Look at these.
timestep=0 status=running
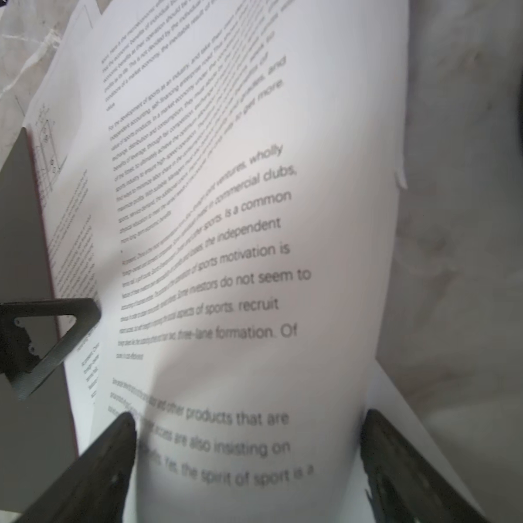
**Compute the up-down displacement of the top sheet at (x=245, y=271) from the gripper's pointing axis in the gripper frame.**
Roughly 44 mm up.

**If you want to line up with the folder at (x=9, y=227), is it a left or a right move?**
Confirmed: left.

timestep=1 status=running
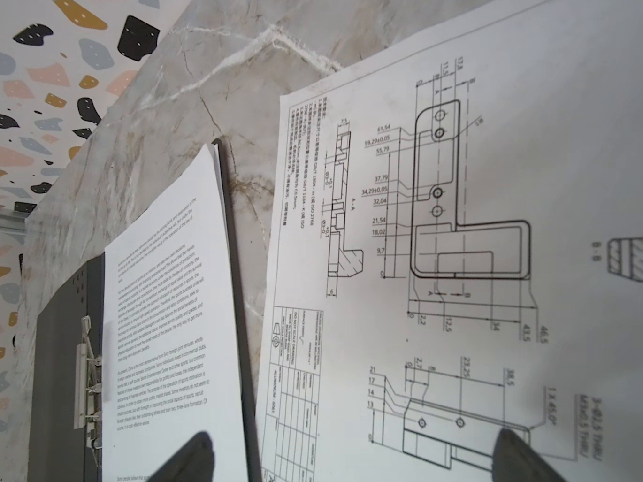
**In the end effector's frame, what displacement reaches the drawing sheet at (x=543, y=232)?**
Move the gripper 68 mm to the right, 48 mm up and 41 mm forward.

